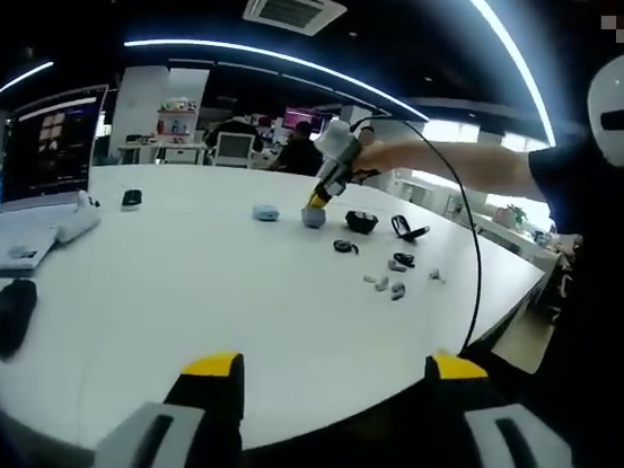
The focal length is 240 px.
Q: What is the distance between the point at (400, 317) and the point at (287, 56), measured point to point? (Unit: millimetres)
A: My estimate is 4431 millimetres.
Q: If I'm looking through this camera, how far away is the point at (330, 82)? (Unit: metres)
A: Maybe 4.656 metres.
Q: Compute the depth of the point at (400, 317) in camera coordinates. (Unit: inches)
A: I'd estimate 9.6 inches.
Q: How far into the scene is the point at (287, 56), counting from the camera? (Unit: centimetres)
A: It's 328.8 centimetres away.
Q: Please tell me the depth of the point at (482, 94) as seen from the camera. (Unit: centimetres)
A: The depth is 272.1 centimetres.
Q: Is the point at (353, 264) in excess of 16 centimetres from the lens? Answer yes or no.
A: yes
